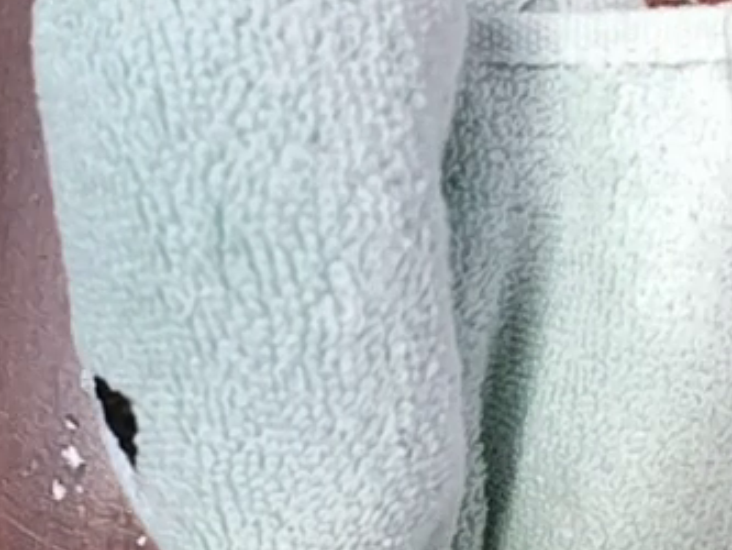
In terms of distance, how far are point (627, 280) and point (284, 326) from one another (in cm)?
5.2

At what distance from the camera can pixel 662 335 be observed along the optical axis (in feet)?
0.308

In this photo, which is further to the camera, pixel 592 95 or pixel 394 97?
pixel 592 95

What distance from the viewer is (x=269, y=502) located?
66mm

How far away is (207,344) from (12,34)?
8.5cm

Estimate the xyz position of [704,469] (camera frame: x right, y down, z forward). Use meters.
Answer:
(0.048, 0.028, 0.095)

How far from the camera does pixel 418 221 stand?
6.6 cm

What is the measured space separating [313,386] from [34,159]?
3.14 inches

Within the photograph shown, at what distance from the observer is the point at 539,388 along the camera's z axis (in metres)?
0.097

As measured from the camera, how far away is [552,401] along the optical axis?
9.6 cm

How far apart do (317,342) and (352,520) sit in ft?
0.057

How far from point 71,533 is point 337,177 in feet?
0.325

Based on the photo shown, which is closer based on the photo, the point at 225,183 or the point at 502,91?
the point at 225,183

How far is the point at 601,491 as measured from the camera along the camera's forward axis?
9.5cm

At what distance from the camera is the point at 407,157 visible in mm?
65

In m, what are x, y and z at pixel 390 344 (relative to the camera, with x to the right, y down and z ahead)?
(0.002, 0.006, 0.066)

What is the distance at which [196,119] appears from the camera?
0.061 m

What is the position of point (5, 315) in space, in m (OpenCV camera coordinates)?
(-0.064, 0.008, 0.122)

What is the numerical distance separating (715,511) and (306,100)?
82mm

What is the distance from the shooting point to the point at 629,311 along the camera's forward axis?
9.4cm

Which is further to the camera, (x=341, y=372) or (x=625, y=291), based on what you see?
(x=625, y=291)
